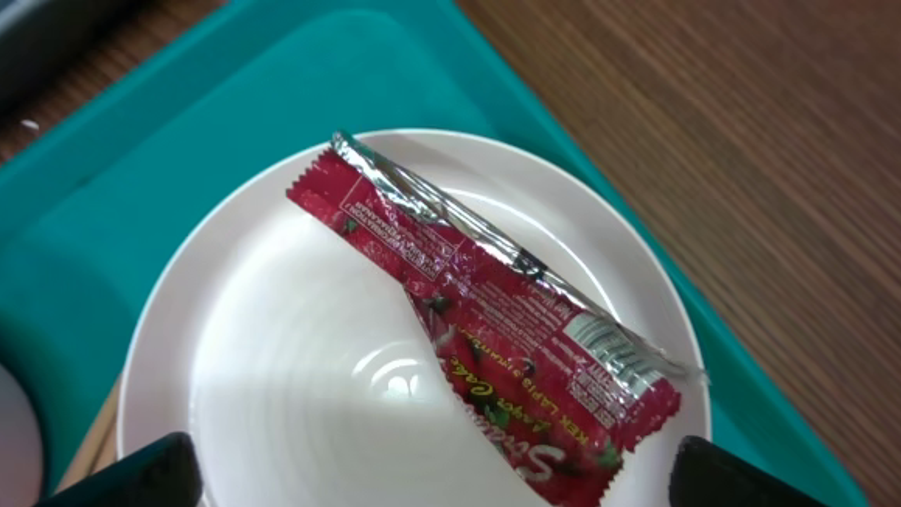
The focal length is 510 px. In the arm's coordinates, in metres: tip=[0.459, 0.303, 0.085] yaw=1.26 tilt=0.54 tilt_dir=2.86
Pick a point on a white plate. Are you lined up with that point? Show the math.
White plate: at (283, 366)
Spot straight below the gripper: (437, 404)
Gap right in the image ≈ -0.055 m
Gap up in the image ≈ 0.013 m
Image right, in the arm's axes = (cos(yaw), sin(yaw)) = (cos(1.26), sin(1.26)) = (0.306, 0.952)
Image up, in the arm's axes = (-sin(yaw), cos(yaw)) = (-0.952, 0.306)
Move = gap right × image right + gap up × image up = -0.055 × (0.306, 0.952) + 0.013 × (-0.952, 0.306) = (-0.029, -0.048) m
New position = tip + move = (0.459, 0.303) + (-0.029, -0.048) = (0.430, 0.255) m
Distance to move = √((-0.029)² + (-0.048)²) = 0.056 m
Lined up (within 0.02 m)? 0.056 ≥ 0.02, so no
